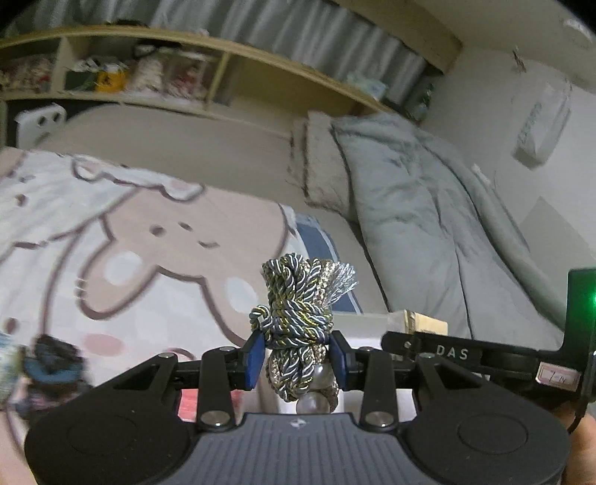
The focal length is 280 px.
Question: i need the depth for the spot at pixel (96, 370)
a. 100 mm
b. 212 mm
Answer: b

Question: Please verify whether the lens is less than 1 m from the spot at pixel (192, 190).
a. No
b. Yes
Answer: b

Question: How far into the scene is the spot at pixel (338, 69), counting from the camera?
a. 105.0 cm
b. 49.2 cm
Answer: a

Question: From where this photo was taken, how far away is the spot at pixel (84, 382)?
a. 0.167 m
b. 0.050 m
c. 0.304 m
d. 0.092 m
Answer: a

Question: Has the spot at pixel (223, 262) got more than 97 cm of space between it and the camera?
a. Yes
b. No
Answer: b

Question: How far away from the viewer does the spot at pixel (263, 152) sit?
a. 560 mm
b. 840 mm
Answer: b

